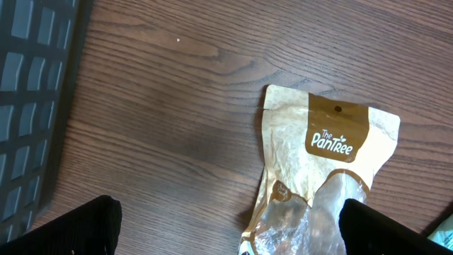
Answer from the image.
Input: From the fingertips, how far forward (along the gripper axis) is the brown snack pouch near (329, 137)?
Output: 5.1 inches.
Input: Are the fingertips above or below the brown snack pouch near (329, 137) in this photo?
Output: Below.
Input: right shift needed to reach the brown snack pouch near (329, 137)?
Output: Yes.
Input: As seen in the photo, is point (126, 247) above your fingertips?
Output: No.
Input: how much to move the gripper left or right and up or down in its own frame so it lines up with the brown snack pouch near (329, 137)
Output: 4.0 inches to the right, then 1.4 inches down.
